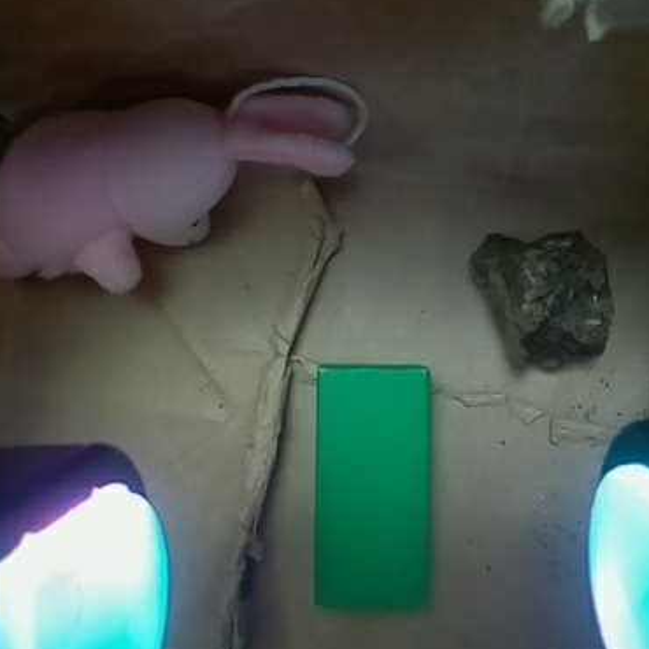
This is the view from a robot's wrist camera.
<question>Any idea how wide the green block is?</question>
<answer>~3.1 cm</answer>
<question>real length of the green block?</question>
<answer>~6.5 cm</answer>
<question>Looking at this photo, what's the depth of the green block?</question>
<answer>~15.6 cm</answer>
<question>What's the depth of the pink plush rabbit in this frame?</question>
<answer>~14.3 cm</answer>
